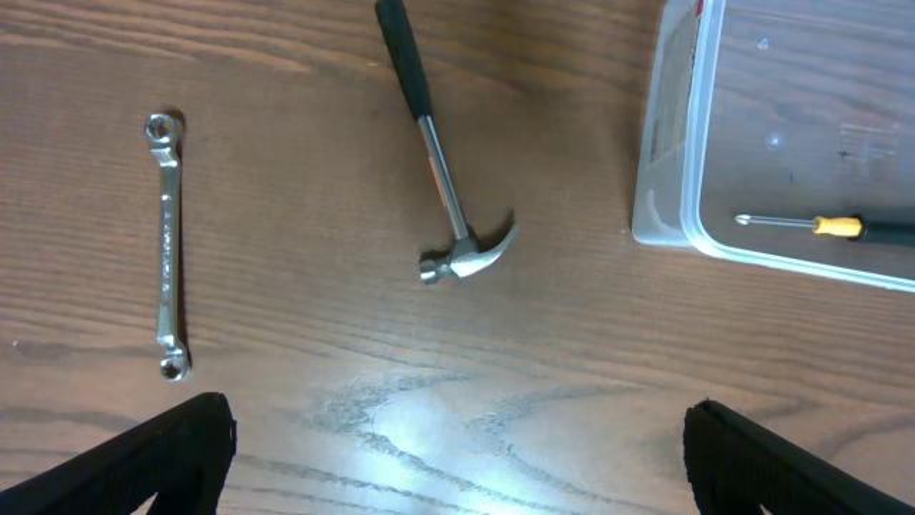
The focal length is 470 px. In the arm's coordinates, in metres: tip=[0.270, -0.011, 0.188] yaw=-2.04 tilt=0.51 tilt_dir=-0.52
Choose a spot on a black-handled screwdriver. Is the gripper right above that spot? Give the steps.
Black-handled screwdriver: pixel (888, 233)
Spot straight below the gripper: (449, 328)
Gap right in the picture ≈ 0.281 m
Gap up in the picture ≈ 0.063 m
Picture right, in the arm's axes = (cos(yaw), sin(yaw)) = (cos(-2.04), sin(-2.04)) = (-0.452, -0.892)
Picture up, in the arm's axes = (-sin(yaw), cos(yaw)) = (0.892, -0.452)
Move = gap right · picture right + gap up · picture up = 0.281 · (-0.452, -0.892) + 0.063 · (0.892, -0.452) = (-0.071, -0.279) m
Target = tip + move = (0.270, -0.011) + (-0.071, -0.279) = (0.199, -0.290) m
Length of the move = √((-0.071)² + (-0.279)²) = 0.288 m
Lined up (within 0.02 m)? 0.288 ≥ 0.02, so no
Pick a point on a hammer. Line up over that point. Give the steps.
Hammer: pixel (465, 259)
Spot straight below the gripper: (449, 328)
Gap right in the picture ≈ 0.010 m
Gap up in the picture ≈ 0.043 m
Picture right, in the arm's axes = (cos(yaw), sin(yaw)) = (cos(-2.04), sin(-2.04)) = (-0.452, -0.892)
Picture up, in the arm's axes = (-sin(yaw), cos(yaw)) = (0.892, -0.452)
Move = gap right · picture right + gap up · picture up = 0.010 · (-0.452, -0.892) + 0.043 · (0.892, -0.452) = (0.034, -0.028) m
Target = tip + move = (0.270, -0.011) + (0.034, -0.028) = (0.304, -0.039) m
Length of the move = √(0.034² + (-0.028)²) = 0.044 m
Already lined up (within 0.02 m)? 0.044 ≥ 0.02, so no
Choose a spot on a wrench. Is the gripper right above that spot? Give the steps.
Wrench: pixel (163, 128)
Spot straight below the gripper: (449, 328)
Gap right in the picture ≈ -0.184 m
Gap up in the picture ≈ 0.126 m
Picture right, in the arm's axes = (cos(yaw), sin(yaw)) = (cos(-2.04), sin(-2.04)) = (-0.452, -0.892)
Picture up, in the arm's axes = (-sin(yaw), cos(yaw)) = (0.892, -0.452)
Move = gap right · picture right + gap up · picture up = -0.184 · (-0.452, -0.892) + 0.126 · (0.892, -0.452) = (0.196, 0.107) m
Target = tip + move = (0.270, -0.011) + (0.196, 0.107) = (0.466, 0.096) m
Length of the move = √(0.196² + 0.107²) = 0.223 m
Lined up (within 0.02 m)? 0.223 ≥ 0.02, so no
